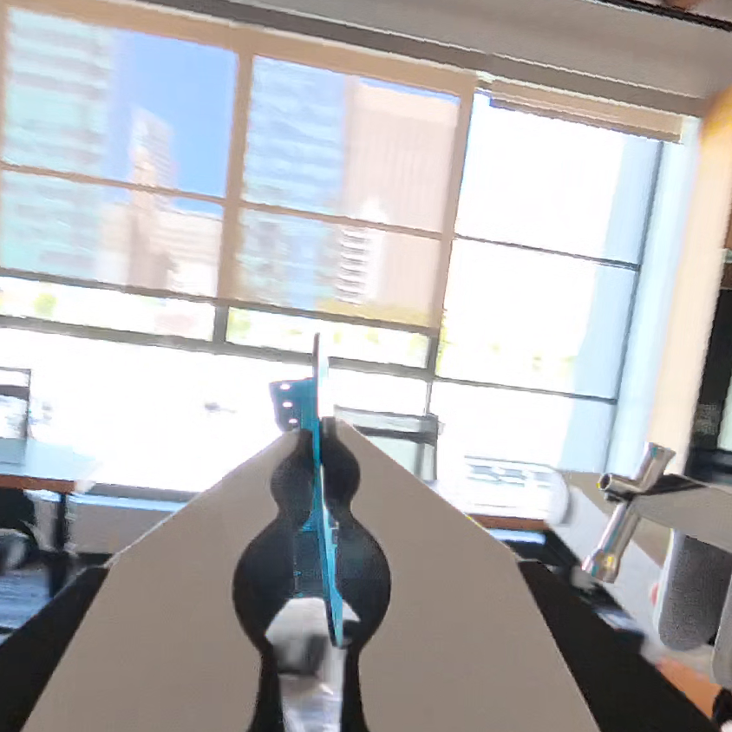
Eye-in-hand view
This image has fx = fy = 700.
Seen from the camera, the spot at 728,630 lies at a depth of 0.22 m.
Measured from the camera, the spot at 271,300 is 3.95 m away.
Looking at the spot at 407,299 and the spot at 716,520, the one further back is the spot at 407,299.
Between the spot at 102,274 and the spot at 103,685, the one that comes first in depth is the spot at 103,685.
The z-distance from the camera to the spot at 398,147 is 4.12 m.
